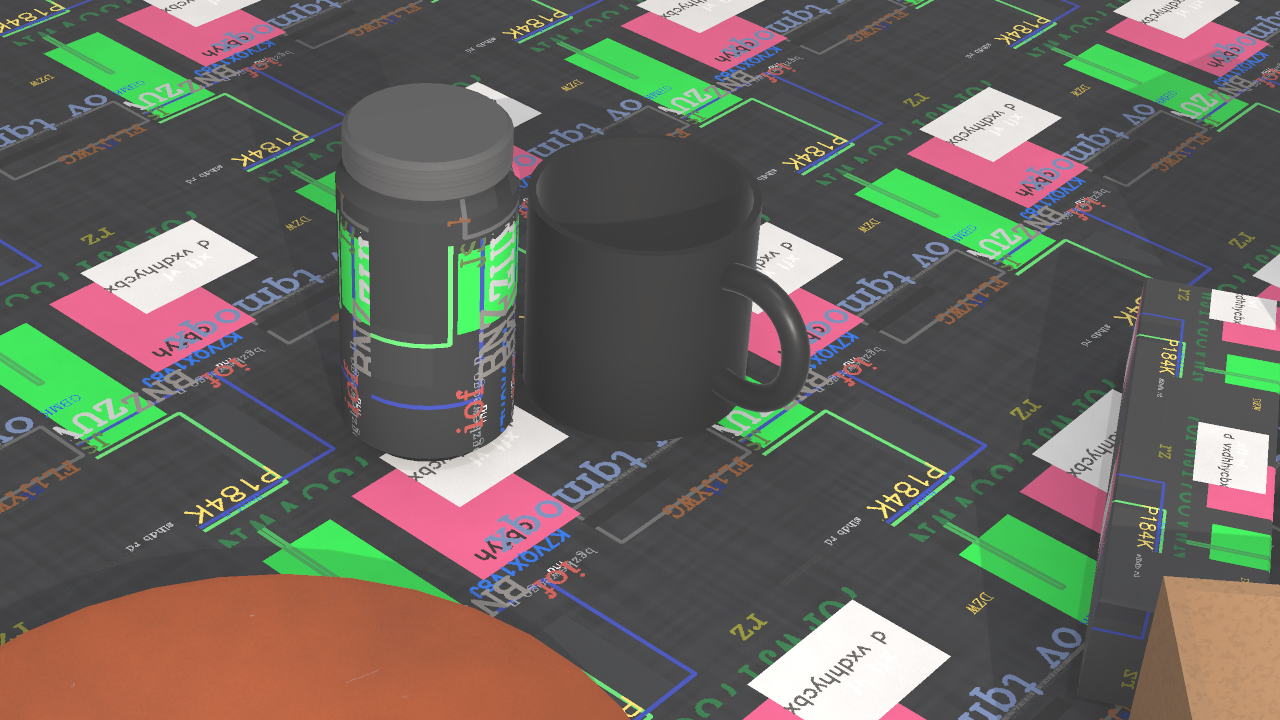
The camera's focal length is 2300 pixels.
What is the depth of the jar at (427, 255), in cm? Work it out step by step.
Physical size ≈ 12.9 cm
Opposite edges: (427, 83), (427, 461)
Apparent size = 461 − 83 = 378 px
Depth = focal length × physical size ÷ apparent size = 2300 × 12.9 ÷ 378 = 78.5 cm
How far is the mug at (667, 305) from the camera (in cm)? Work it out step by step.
Physical size ≈ 11.1 cm
Opposite edges: (667, 136), (667, 439)
Apparent size = 439 − 136 = 303 px
Depth = focal length × physical size ÷ apparent size = 2300 × 11.1 ÷ 303 = 84.3 cm
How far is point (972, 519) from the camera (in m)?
0.788
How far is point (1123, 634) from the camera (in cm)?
70.0
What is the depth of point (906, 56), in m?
1.063
